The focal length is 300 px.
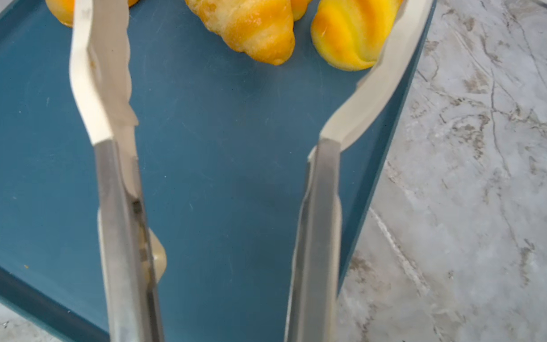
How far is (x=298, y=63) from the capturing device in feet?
0.787

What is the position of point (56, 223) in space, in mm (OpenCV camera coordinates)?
(-126, 29, 157)

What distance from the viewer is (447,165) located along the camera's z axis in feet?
0.873

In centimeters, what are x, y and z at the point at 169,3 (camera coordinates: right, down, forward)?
(-7.9, -11.8, 22.0)

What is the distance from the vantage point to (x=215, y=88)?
21.2cm

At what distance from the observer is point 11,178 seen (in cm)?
15.6

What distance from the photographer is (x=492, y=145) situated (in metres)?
0.287

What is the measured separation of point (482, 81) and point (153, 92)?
0.291 m

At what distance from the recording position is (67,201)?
162 mm

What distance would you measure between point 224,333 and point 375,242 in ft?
0.393

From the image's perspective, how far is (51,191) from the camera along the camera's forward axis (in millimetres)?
160

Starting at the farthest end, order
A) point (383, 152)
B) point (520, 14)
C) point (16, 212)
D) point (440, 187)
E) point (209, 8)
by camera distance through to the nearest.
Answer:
1. point (520, 14)
2. point (440, 187)
3. point (383, 152)
4. point (209, 8)
5. point (16, 212)

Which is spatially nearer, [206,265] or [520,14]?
[206,265]

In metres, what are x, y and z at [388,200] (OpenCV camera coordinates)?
(0.082, 0.021, 0.239)

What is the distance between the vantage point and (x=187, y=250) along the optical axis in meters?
0.176

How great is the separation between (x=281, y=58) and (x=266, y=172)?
71 millimetres

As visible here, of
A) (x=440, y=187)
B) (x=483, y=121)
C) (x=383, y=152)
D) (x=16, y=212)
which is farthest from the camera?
(x=483, y=121)

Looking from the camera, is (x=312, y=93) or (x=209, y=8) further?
(x=312, y=93)

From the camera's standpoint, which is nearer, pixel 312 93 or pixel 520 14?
pixel 312 93

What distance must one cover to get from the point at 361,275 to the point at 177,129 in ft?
0.507

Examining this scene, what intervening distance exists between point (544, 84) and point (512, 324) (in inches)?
8.55

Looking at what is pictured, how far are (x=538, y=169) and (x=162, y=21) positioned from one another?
1.082 ft

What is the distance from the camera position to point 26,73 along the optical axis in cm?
17.4
